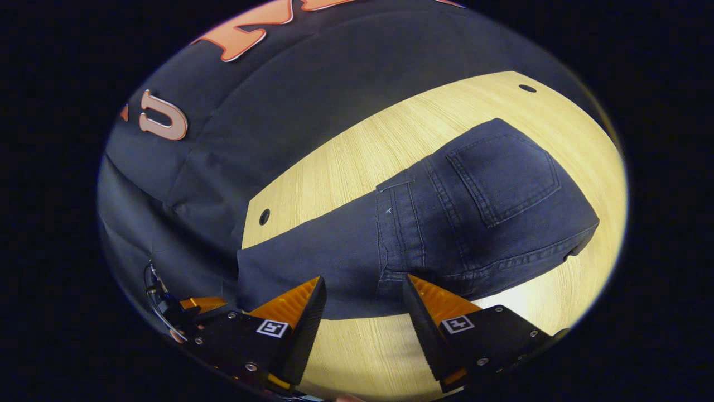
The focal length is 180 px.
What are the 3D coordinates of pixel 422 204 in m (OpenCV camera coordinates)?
(0.077, -0.002, 0.204)

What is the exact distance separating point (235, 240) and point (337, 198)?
66.4 cm

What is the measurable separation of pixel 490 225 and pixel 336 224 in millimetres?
214

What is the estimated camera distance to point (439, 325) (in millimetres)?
67

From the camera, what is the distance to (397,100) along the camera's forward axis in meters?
0.39

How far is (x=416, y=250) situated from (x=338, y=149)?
34.8 centimetres

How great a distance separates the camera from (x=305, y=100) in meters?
0.35

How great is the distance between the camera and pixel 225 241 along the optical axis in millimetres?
640

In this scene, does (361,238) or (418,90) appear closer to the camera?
(361,238)

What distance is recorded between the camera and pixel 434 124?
295mm

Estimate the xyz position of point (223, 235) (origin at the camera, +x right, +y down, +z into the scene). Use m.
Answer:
(-0.608, 0.156, 0.625)

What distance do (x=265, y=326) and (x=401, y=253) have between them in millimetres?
161

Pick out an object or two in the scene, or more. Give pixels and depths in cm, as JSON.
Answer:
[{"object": "wooden bench", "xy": [357, 151], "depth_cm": 38.4}, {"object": "waist", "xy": [403, 227], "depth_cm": 20.5}, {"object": "jeans", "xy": [446, 223], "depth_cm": 17.3}]

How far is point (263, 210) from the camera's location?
536 millimetres

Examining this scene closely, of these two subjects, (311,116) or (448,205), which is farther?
(311,116)

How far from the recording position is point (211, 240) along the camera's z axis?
584mm

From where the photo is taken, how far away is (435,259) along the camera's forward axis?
164mm

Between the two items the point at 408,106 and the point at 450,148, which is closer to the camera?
the point at 450,148
